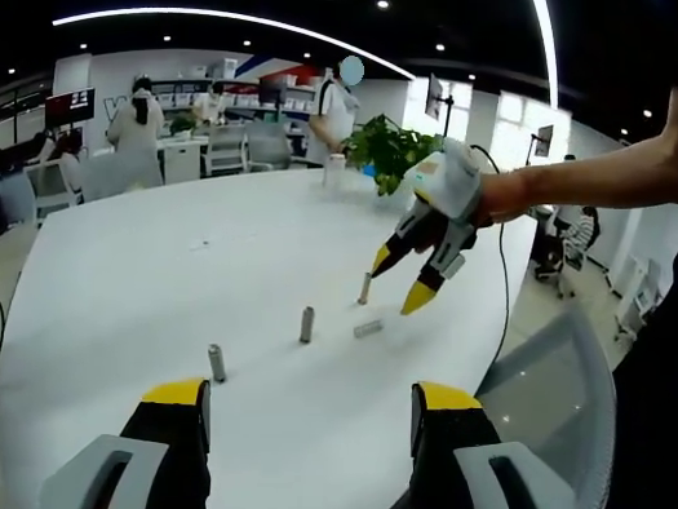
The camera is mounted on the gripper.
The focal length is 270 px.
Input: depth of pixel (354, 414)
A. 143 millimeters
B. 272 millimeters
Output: B. 272 millimeters
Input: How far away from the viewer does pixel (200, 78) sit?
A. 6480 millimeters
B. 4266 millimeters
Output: B. 4266 millimeters
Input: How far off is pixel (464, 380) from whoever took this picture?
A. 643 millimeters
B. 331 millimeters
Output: B. 331 millimeters
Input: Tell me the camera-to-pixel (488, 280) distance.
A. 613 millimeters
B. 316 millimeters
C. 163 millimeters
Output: A. 613 millimeters
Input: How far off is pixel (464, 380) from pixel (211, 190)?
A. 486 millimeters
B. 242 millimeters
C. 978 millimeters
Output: C. 978 millimeters
